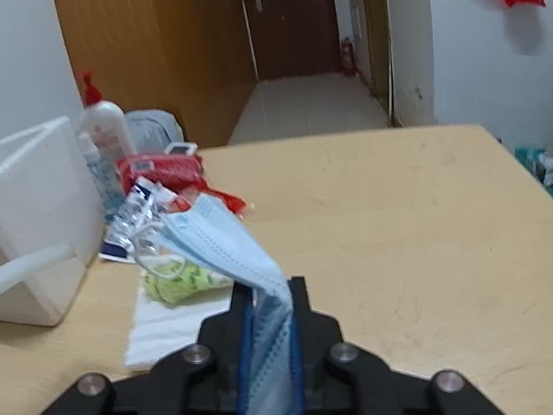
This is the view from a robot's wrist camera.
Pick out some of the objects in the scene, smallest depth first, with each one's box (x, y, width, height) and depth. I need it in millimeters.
1. white paper towel: [124, 276, 108, 95]; 266 mm
2. green plastic wrapper: [144, 260, 90, 45]; 290 mm
3. red plastic bag: [201, 187, 48, 28]; 404 mm
4. clear plastic bottle: [77, 132, 48, 90]; 424 mm
5. red plastic bag: [118, 154, 89, 39]; 444 mm
6. red fire extinguisher: [340, 37, 17, 39]; 3670 mm

